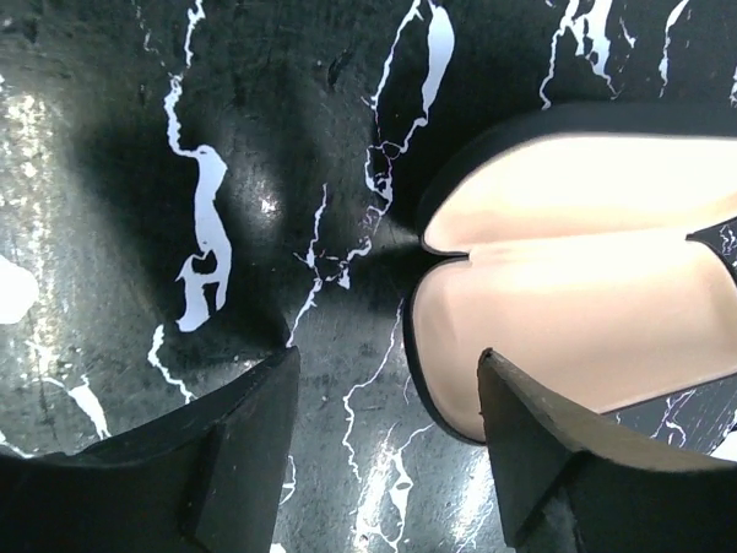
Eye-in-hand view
In the photo, the lid at (679, 168) is found to the right of the gripper.
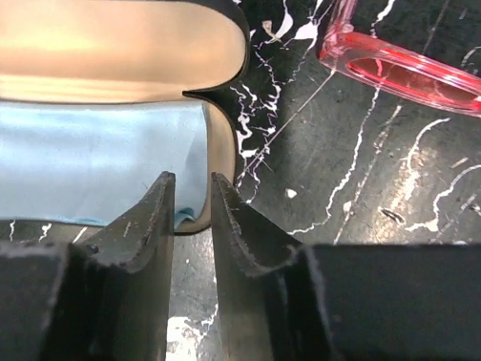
In the photo, the case at (35, 35) is found to the left of the gripper.
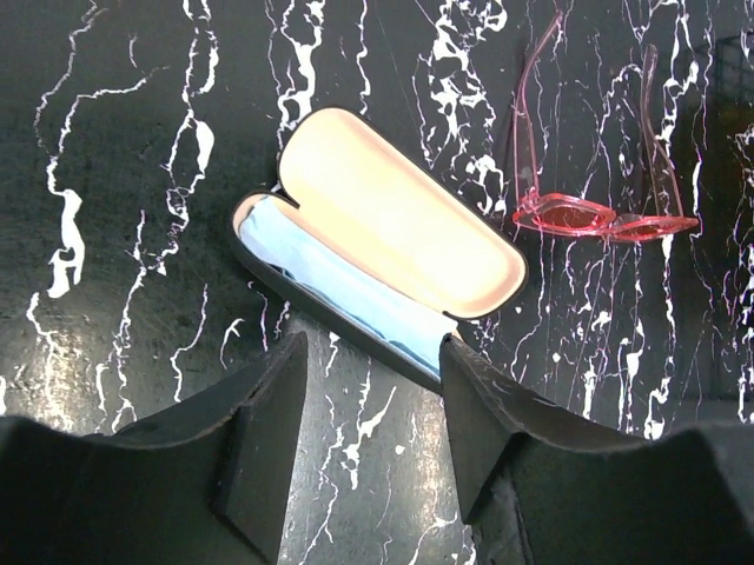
In the photo, the case at (357, 194) is found to the left of the gripper.
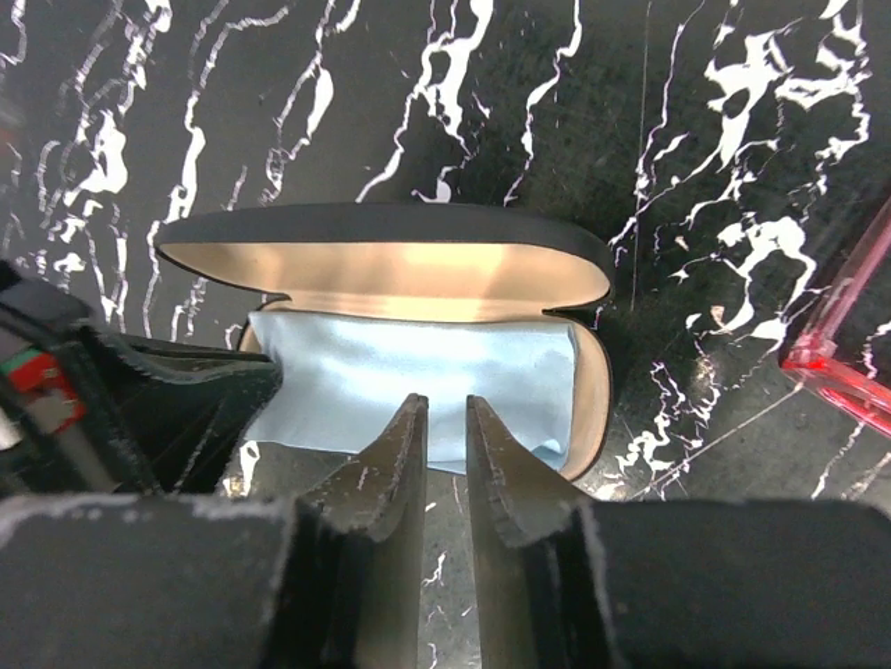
In the photo, the light blue cloth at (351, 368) is found to the left of the gripper.
